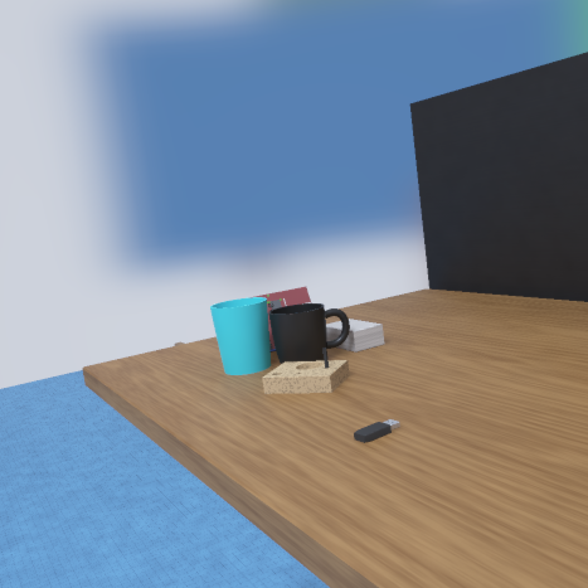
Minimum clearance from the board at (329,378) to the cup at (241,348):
55 mm
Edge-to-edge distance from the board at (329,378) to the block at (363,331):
105 mm
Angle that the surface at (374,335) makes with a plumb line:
0 deg
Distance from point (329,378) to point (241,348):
161 mm
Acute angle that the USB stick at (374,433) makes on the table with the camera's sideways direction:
35 deg
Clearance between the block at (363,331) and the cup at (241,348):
93 mm
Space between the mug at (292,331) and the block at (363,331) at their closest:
7 mm
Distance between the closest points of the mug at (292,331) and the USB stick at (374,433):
250 mm
